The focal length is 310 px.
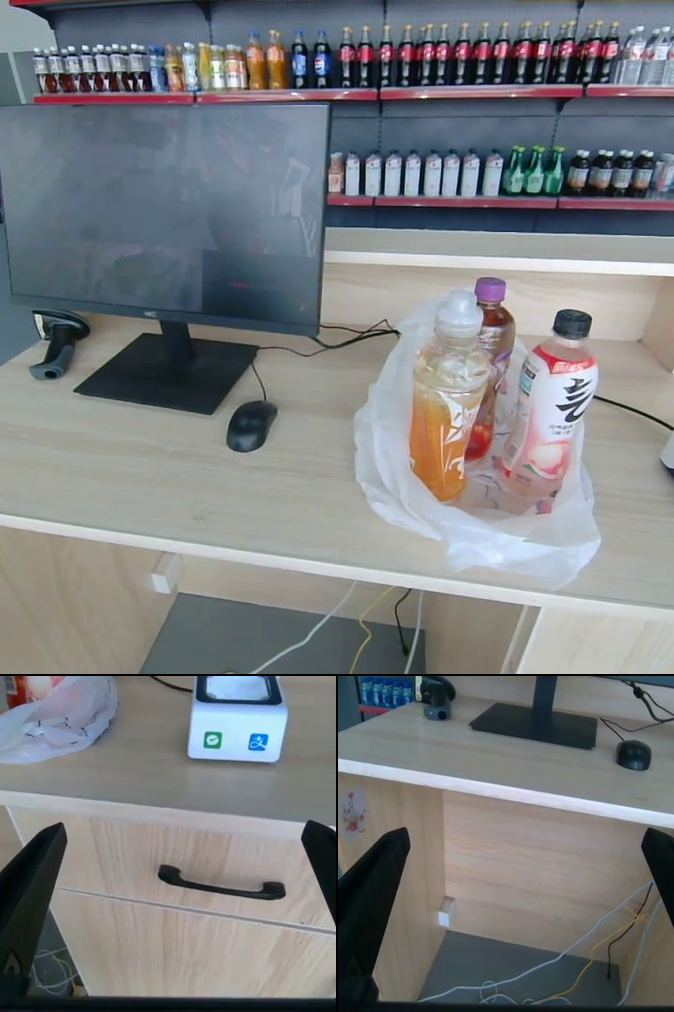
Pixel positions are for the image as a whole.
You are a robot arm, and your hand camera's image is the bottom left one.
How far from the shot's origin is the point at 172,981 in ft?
1.618

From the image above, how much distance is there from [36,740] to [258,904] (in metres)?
0.269

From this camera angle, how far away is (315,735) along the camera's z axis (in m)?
0.365

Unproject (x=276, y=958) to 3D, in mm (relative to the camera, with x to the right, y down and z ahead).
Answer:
(138, 146, 390)

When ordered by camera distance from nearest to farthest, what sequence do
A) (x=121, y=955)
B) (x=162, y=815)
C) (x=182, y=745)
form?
(x=162, y=815)
(x=182, y=745)
(x=121, y=955)

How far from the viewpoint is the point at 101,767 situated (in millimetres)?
306

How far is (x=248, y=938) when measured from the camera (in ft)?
1.192

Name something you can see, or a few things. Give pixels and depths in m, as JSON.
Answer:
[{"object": "slim black bar handle", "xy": [222, 890], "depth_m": 0.283}]

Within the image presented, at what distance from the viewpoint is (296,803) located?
276 mm

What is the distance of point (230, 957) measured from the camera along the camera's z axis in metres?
0.404

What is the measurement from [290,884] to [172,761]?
6.58 inches

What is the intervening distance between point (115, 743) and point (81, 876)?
0.494 feet

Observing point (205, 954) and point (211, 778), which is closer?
point (211, 778)

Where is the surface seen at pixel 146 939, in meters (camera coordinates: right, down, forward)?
(-0.029, 0.125, 0.398)

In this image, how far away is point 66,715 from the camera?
0.304 meters

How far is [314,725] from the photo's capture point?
38.2 cm

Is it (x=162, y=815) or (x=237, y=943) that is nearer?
(x=162, y=815)

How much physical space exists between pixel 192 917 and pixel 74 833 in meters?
0.161
